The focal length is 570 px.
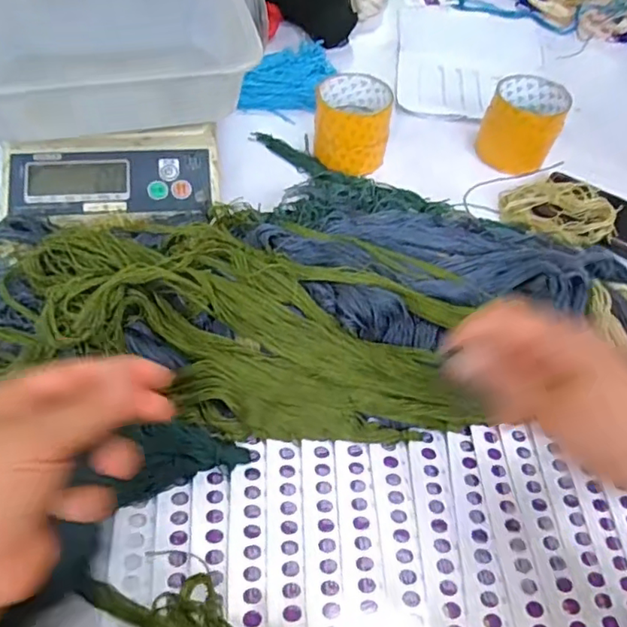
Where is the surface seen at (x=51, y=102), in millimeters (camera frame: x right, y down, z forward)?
(-233, -187, 504)

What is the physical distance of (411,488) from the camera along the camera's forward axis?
0.42 m

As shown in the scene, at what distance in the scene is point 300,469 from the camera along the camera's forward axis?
419mm

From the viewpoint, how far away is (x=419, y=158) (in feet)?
2.16

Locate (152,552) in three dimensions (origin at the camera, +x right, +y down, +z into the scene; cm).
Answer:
(-10.7, 15.9, 37.7)

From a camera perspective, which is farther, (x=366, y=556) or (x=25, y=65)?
(x=25, y=65)

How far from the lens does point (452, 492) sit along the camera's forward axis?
415 millimetres

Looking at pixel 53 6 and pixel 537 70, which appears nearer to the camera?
pixel 53 6

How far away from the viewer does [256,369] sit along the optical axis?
1.378 ft

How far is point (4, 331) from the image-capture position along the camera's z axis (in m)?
0.41

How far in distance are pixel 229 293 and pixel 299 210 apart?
6.68 inches

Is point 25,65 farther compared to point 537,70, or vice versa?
point 537,70

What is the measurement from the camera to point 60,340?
39.5 centimetres

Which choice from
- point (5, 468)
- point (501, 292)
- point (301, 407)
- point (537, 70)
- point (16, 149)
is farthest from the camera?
point (537, 70)

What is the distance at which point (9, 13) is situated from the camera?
56.1 centimetres

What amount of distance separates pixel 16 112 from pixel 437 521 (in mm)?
484

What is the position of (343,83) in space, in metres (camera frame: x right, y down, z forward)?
(0.033, -0.256, 0.630)

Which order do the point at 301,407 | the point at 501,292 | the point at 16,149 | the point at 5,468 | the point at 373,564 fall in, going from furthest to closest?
1. the point at 16,149
2. the point at 501,292
3. the point at 301,407
4. the point at 373,564
5. the point at 5,468

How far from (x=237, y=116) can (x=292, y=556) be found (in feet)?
1.66

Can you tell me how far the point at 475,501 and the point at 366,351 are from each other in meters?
0.13

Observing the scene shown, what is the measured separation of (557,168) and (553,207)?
0.09 meters

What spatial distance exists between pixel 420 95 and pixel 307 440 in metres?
0.52

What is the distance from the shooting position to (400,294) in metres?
0.45
